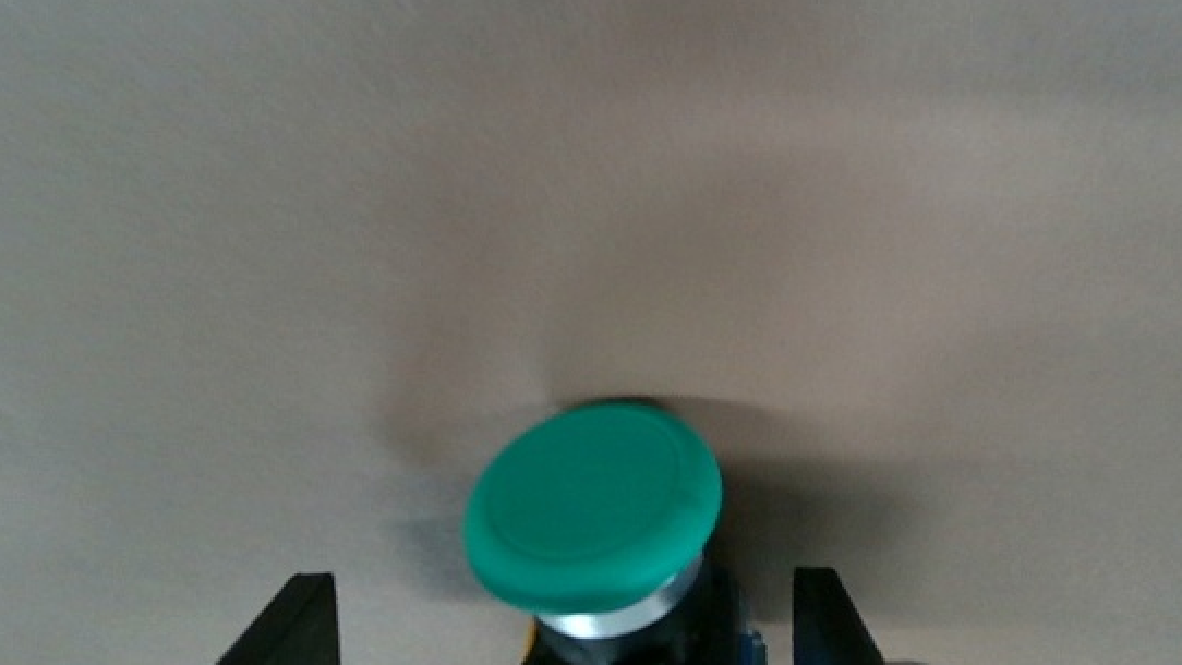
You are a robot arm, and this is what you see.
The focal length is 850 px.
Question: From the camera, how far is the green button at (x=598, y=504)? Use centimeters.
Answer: 11.9 cm.

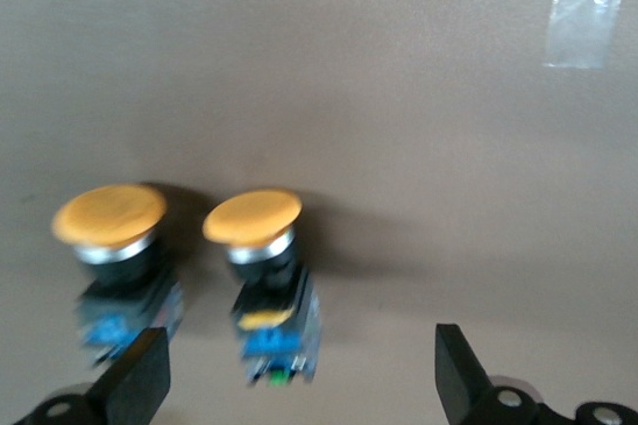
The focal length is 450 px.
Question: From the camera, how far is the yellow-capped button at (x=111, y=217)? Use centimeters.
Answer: 17.9 cm.

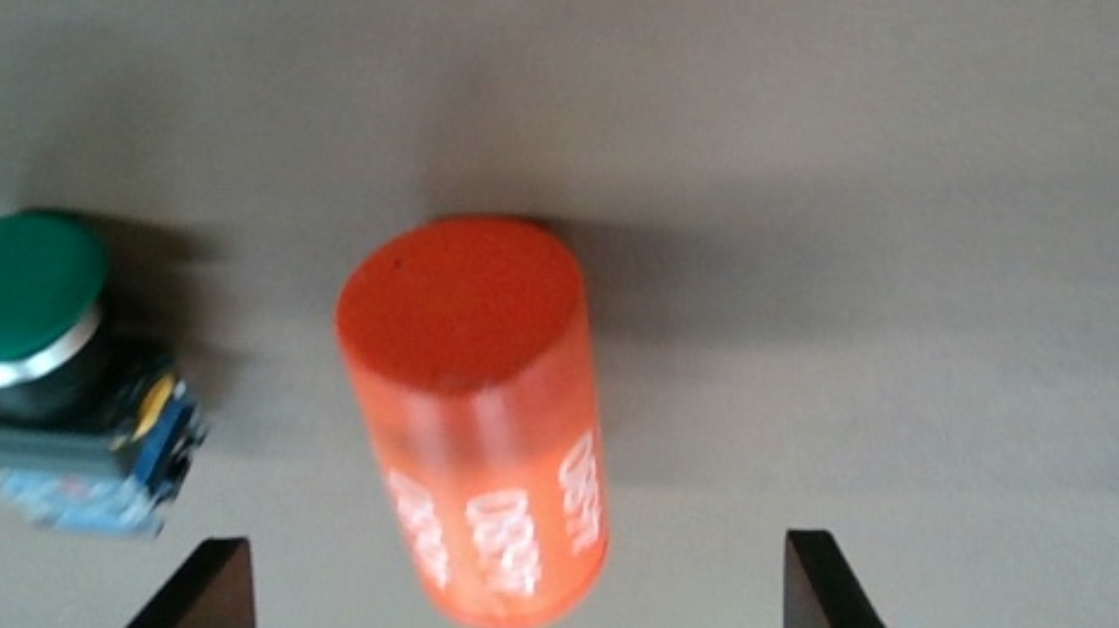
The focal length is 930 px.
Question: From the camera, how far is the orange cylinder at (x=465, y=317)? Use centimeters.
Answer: 16.4 cm.

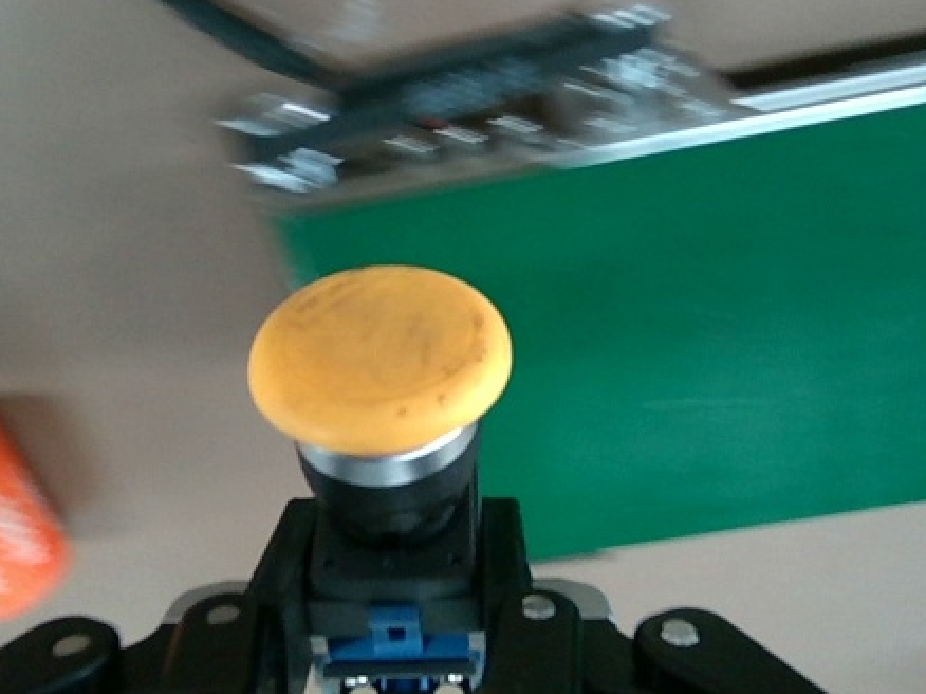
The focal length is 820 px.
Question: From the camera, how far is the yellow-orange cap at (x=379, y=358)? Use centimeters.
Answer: 11.9 cm.

